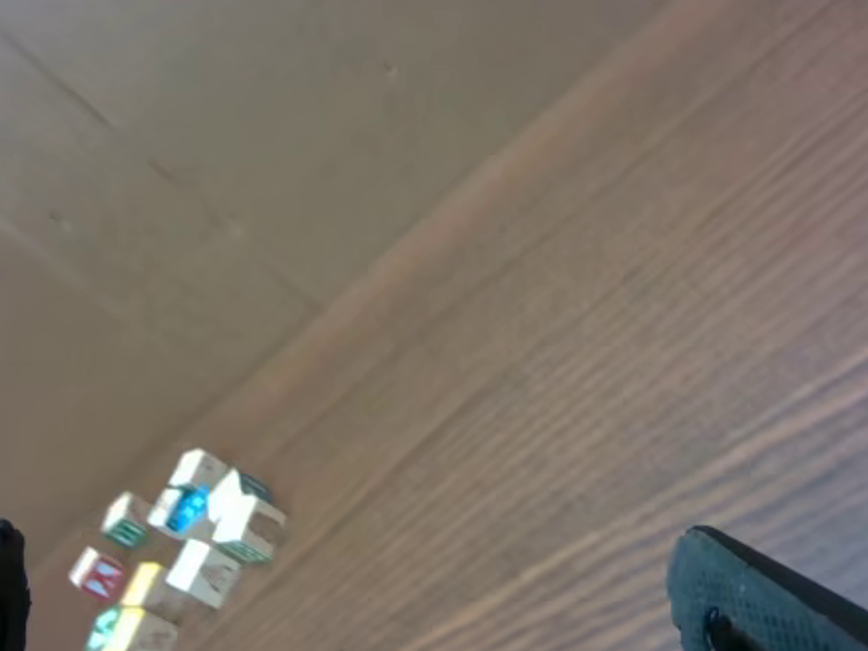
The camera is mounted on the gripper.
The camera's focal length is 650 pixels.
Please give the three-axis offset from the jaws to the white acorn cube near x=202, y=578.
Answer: left by 10.4 centimetres, down by 24.9 centimetres, forward by 23.2 centimetres
